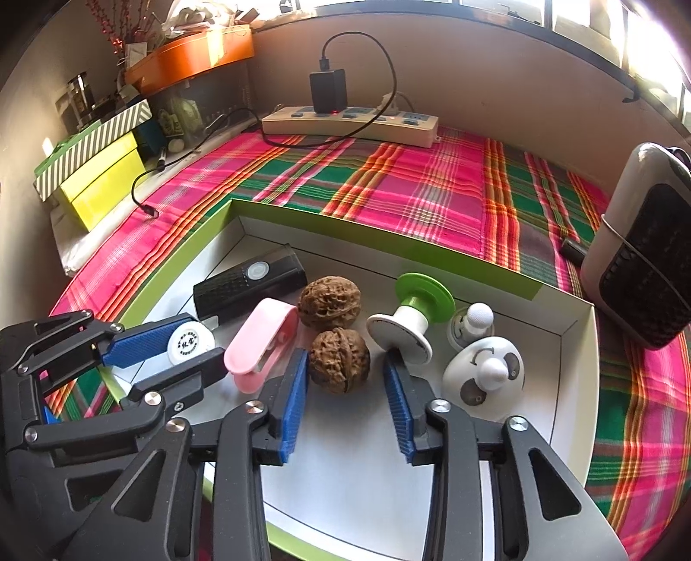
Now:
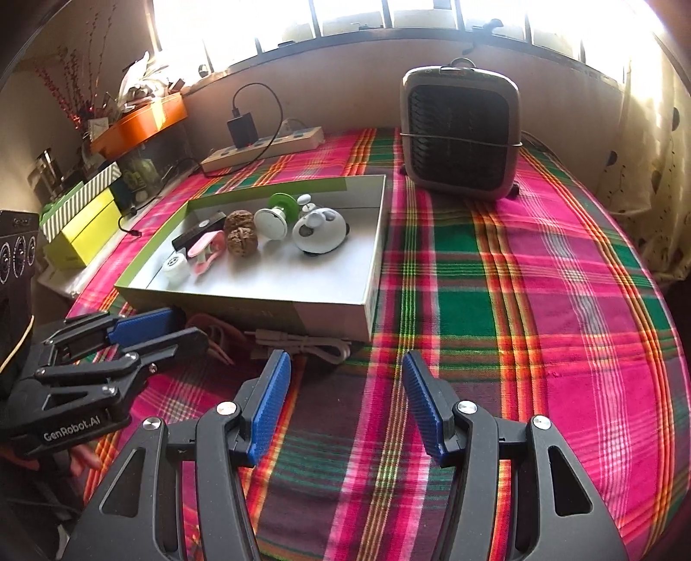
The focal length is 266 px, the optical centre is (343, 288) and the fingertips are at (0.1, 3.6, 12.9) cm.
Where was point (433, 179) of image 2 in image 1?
[613, 304]
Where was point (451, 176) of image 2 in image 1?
[633, 312]
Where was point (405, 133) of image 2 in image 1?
[620, 235]
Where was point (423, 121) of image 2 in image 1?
[650, 235]
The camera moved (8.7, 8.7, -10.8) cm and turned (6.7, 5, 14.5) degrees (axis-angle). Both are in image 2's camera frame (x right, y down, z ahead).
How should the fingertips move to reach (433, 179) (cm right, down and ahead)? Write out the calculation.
Match in image 1: (613, 304)
Lens distortion: too large to triangulate
Estimated depth ≈ 23.4 cm
Right of the camera ≈ 8.8 cm
Down from the camera ≈ -10.7 cm
Offset = (right, down, depth) - fingertips = (8.8, -10.7, 23.4) - (0.1, 3.6, 12.9) = (8.7, -14.3, 10.5) cm
Is that point where the fingertips would close? no
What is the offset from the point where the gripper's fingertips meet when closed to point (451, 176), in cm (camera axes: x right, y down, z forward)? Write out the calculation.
Match in image 1: (633, 312)
Lens distortion: too large to triangulate
Estimated depth ≈ 22.1 cm
Right of the camera ≈ 10.2 cm
Down from the camera ≈ -10.6 cm
Offset = (right, down, depth) - fingertips = (10.2, -10.6, 22.1) - (0.1, 3.6, 12.9) = (10.1, -14.2, 9.2) cm
Is that point where the fingertips would close? no
